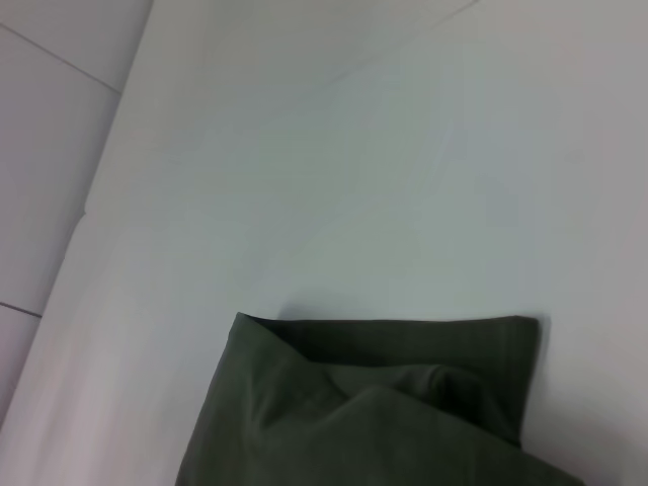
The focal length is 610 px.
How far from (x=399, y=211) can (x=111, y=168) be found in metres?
0.64

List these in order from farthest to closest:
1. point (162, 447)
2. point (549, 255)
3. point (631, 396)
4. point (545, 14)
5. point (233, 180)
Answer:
1. point (233, 180)
2. point (162, 447)
3. point (545, 14)
4. point (549, 255)
5. point (631, 396)

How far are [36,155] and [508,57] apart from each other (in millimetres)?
787

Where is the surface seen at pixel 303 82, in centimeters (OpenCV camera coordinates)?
(-2.4, -14.7, 55.8)

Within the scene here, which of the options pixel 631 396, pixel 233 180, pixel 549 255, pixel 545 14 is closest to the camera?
pixel 631 396

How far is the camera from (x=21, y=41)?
94.2 centimetres

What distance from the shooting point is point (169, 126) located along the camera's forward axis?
0.79 metres

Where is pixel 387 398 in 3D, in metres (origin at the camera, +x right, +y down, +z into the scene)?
(0.025, 0.066, 0.264)

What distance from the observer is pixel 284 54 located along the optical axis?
0.61 meters

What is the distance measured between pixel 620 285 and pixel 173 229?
483 mm

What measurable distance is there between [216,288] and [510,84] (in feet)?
0.97

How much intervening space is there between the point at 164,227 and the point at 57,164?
0.38 m

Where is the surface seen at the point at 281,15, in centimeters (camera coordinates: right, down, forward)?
(-5.1, -24.2, 65.2)

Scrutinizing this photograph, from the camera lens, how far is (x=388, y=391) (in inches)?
10.49

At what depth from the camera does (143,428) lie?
529mm

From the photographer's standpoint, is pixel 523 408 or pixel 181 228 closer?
pixel 523 408

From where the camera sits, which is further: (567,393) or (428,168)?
(428,168)

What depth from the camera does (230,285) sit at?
514 mm

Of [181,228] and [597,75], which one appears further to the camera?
[181,228]

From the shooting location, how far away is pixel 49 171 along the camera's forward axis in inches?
37.08

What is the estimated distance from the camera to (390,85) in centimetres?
45.1

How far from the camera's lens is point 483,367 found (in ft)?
0.94

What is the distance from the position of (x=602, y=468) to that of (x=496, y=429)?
4.3 cm
